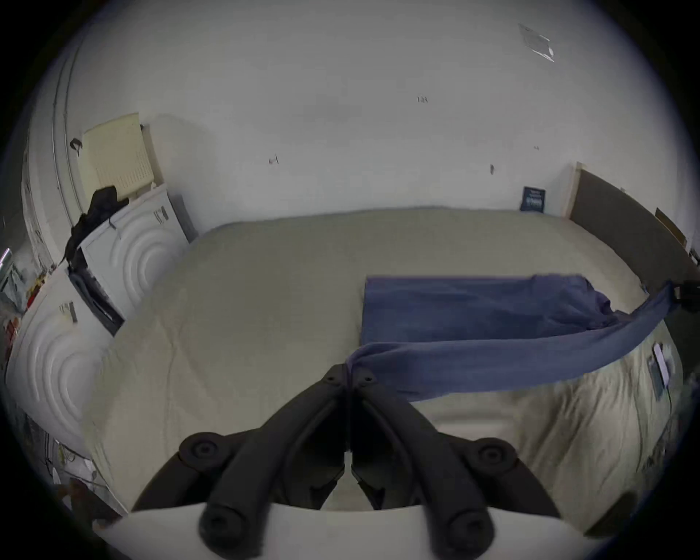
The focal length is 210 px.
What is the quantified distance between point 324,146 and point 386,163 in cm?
26.5

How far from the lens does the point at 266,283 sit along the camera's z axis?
1.610 feet

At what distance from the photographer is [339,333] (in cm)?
35.8

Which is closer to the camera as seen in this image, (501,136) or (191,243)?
(501,136)

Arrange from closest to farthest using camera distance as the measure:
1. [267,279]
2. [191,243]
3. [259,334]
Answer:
1. [259,334]
2. [267,279]
3. [191,243]

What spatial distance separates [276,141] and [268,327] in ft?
2.504

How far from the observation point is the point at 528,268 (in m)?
0.431

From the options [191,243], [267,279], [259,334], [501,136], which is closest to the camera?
[259,334]

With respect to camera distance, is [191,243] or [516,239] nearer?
[516,239]

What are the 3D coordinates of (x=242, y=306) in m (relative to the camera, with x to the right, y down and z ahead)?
(-0.250, 0.060, 0.433)

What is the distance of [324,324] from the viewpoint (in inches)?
14.82

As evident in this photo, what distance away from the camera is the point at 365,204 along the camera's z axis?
0.874 metres

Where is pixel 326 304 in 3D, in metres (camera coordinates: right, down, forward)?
(-0.049, 0.048, 0.418)

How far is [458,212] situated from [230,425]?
94.9 cm

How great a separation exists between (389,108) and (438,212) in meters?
0.459

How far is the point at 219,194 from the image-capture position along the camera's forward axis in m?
0.850

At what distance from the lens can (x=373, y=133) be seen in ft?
2.225

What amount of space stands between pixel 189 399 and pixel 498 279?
0.690 meters

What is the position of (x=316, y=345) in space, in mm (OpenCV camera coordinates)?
(-59, 112, 341)

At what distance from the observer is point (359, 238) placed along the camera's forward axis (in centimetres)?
62.3

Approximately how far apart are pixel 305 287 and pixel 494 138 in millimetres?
976

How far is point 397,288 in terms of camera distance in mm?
416

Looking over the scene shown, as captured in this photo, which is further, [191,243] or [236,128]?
[191,243]
